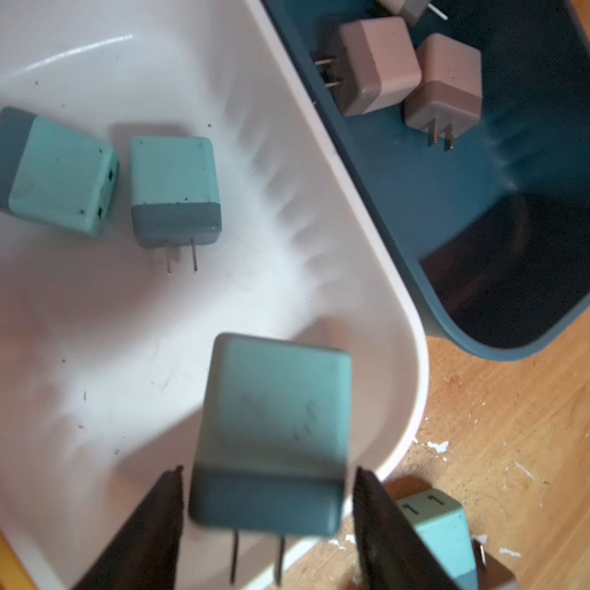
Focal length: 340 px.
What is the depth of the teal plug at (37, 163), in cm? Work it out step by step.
True span: about 4.2 cm
Edge pixels: (19, 216), (53, 121)
Span in pixels = sqrt((53 - 19)^2 + (216 - 121)^2) = 101 px
Distance from the camera = focal length * true span / span in pixels = 340 * 4.2 / 101 = 14.1 cm
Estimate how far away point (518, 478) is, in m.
0.235
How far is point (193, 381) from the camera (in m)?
0.181
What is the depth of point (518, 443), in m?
0.237
